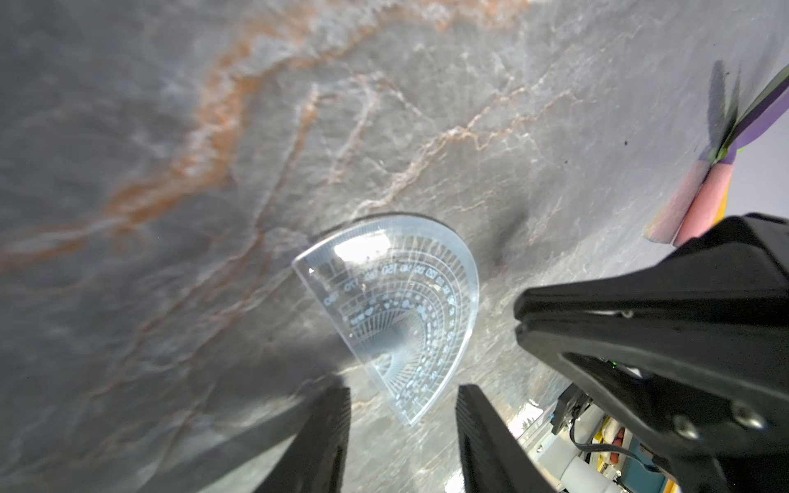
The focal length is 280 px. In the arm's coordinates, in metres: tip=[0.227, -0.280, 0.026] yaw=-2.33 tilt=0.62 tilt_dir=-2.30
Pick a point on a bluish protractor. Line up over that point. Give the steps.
Bluish protractor: at (397, 307)
Going straight down, the gripper lands at: (380, 376)
Error right in the image ~ 0.008 m
Error up in the image ~ 0.026 m
Image right, in the arm's axes = (cos(yaw), sin(yaw)) = (cos(-2.33), sin(-2.33)) = (-0.688, -0.725)
Image up, in the arm's axes = (-sin(yaw), cos(yaw)) = (0.725, -0.688)
Move = error right * image right + error up * image up = 0.008 * (-0.688, -0.725) + 0.026 * (0.725, -0.688) = (0.013, -0.024) m
Goal = tip + move = (0.227, -0.280) + (0.013, -0.024) = (0.240, -0.304) m
Distance to move = sqrt(0.013**2 + (-0.024)**2) = 0.027 m
Lined up before moving (within 0.02 m)? 0.027 >= 0.02, so no
